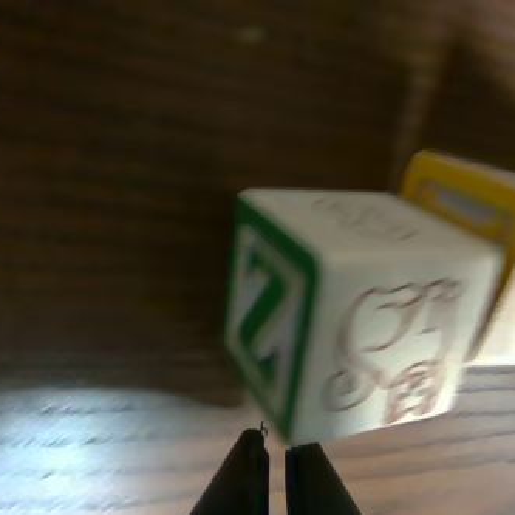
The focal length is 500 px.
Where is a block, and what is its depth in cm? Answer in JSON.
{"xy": [361, 280], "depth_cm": 6.1}
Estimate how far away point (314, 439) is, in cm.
7.0
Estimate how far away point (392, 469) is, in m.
0.14
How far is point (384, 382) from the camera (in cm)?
7.1
